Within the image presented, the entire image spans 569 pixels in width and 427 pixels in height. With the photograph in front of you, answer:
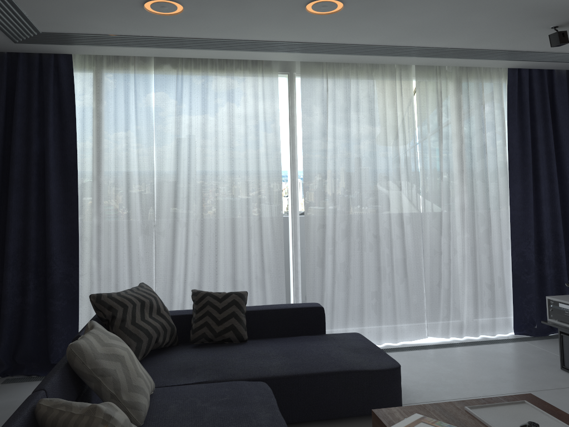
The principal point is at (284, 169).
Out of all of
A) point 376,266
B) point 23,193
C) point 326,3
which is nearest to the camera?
point 326,3

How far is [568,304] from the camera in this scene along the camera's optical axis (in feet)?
12.0

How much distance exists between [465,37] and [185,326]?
306 centimetres

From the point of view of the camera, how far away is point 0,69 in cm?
396

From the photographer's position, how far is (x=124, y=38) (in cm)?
369

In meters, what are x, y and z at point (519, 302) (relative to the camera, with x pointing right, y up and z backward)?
(2.23, -1.26, -4.66)

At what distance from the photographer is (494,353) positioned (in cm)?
409

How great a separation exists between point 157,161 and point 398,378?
255 cm

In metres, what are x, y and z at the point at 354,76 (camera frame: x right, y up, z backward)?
(0.65, 0.86, -4.55)

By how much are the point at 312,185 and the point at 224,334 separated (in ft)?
5.17

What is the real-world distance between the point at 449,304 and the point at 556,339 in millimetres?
987

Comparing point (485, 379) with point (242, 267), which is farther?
point (242, 267)

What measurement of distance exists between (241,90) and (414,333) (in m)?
2.70

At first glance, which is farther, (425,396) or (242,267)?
(242,267)

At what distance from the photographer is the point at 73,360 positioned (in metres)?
2.09

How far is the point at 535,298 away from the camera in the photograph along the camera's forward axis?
4668 millimetres

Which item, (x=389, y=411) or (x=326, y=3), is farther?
(x=326, y=3)

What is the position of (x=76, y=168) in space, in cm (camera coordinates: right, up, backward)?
(-170, 1, -403)

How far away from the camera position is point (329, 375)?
2.84 meters

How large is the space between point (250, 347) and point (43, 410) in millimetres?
1755

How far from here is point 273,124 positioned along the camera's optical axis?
441cm

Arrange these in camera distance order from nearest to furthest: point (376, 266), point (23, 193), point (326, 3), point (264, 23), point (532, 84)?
point (326, 3)
point (264, 23)
point (23, 193)
point (376, 266)
point (532, 84)

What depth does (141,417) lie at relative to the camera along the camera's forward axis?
83.3 inches
